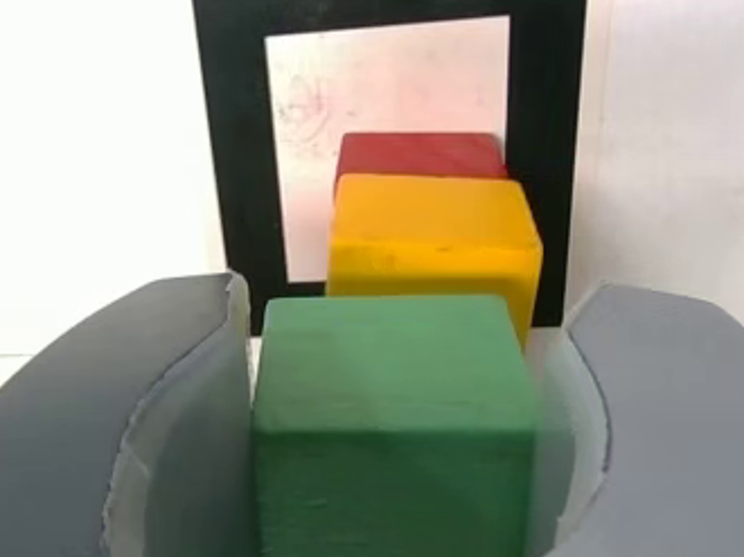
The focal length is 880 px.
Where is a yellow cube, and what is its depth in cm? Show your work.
Location: (413, 233)
Opposite edges: (335, 227), (539, 266)
Apparent size = √((539 − 335)² + (266 − 227)²) = 208 px
Physical size ≈ 4.0 cm
Depth = focal length × physical size ÷ apparent size = 880 × 4.0 ÷ 208 = 16.9 cm
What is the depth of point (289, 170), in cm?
24.4
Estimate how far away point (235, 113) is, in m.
0.237
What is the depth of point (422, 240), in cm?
17.1
